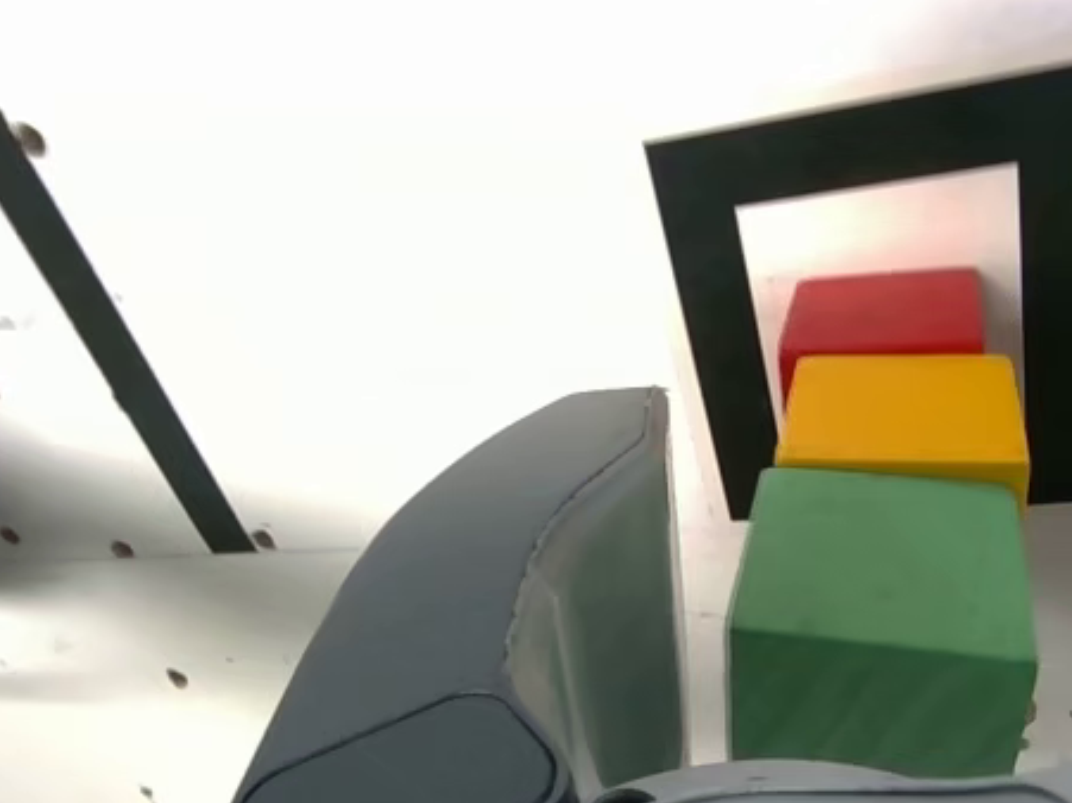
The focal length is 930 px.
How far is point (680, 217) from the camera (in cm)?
21.8
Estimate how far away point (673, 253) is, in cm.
22.4
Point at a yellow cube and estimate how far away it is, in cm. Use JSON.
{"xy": [940, 416], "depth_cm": 15.5}
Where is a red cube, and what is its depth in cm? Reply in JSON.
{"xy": [871, 314], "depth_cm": 19.7}
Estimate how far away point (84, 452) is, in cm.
31.2
